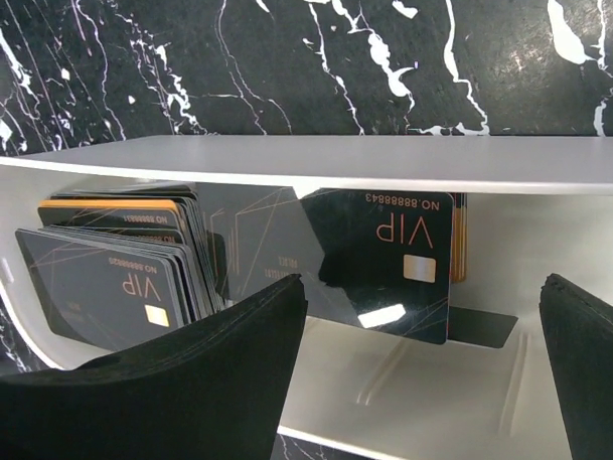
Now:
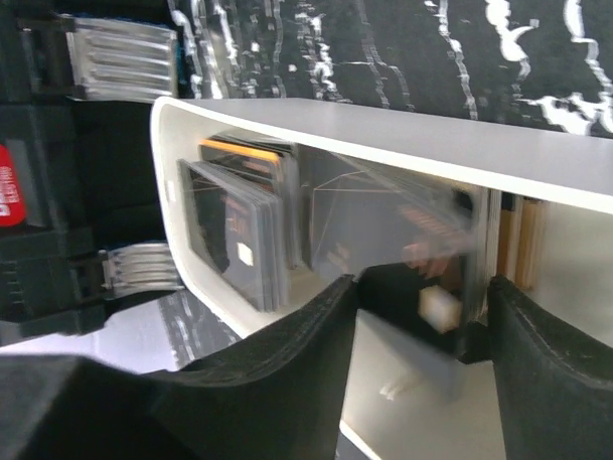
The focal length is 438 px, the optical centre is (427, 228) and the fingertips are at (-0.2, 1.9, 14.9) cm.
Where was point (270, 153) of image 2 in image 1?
[161, 201]
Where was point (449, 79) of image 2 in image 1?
[338, 112]
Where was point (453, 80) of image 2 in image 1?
[343, 112]
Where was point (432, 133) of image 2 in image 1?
[366, 154]
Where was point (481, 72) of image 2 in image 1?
[368, 106]
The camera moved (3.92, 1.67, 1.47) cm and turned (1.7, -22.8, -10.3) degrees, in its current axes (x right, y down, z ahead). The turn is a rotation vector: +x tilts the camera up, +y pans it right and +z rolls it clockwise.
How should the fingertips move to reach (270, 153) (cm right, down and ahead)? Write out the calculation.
Same point in image 1: (161, 201)
Lens distortion: small
Without the rotation = (161, 201) rotated by (-1.7, 22.8, 10.3) degrees = (368, 191)
Parallax in x = 368 - 270 = 98 px
Pixels from centre = 368 - 427 = -59 px
Depth = (focal length × move right - pixels from centre × move ahead) / parallax = (438 × 3.92 - (-59) × 1.47) / 98 = (1716.96 - (-86.73)) / 98 = 1803.69 / 98 = 18.4 cm
Right of the camera = (x - centre x) × depth / focal length = (270 - 427) × 18.4 / 438 = -6.6 cm
Down from the camera = (y - centre y) × depth / focal length = (153 - 228) × 18.4 / 438 = -3.2 cm
Offset = (right, down, depth) - fingertips = (-6.6, -3.2, 18.4) - (-0.2, 1.9, 14.9) = (-6.4, -5.1, 3.5) cm
Would closing now pinch that exact spot? no
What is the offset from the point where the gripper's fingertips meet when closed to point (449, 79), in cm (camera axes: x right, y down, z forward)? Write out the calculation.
Same point in image 1: (338, 112)
Lens distortion: small
Without the rotation = (338, 112) rotated by (-1.7, 22.8, 10.3) degrees = (535, 127)
Parallax in x = 535 - 449 = 86 px
Pixels from centre = 535 - 427 = 108 px
Depth = (focal length × move right - pixels from centre × move ahead) / parallax = (438 × 3.92 - 108 × 1.47) / 86 = (1716.96 - 158.76) / 86 = 1558.2 / 86 = 18.1 cm
Right of the camera = (x - centre x) × depth / focal length = (449 - 427) × 18.1 / 438 = 0.9 cm
Down from the camera = (y - centre y) × depth / focal length = (79 - 228) × 18.1 / 438 = -6.2 cm
Offset = (right, down, depth) - fingertips = (0.9, -6.2, 18.1) - (-0.2, 1.9, 14.9) = (1.1, -8.1, 3.2) cm
Would closing now pinch that exact spot? no
